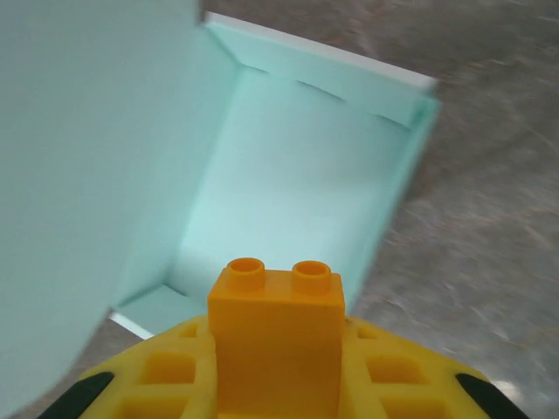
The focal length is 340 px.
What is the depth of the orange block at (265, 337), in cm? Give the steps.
Real size ≈ 2.8 cm
Endpoints: (213, 335), (342, 340)
Apparent size = √((342 - 213)² + (340 - 335)²) = 129 px
Distance from the camera = focal length × real size / apparent size = 340 × 2.8 / 129 = 7.4 cm
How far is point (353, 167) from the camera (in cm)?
17.5
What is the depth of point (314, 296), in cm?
7.6
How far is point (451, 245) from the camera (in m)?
0.16
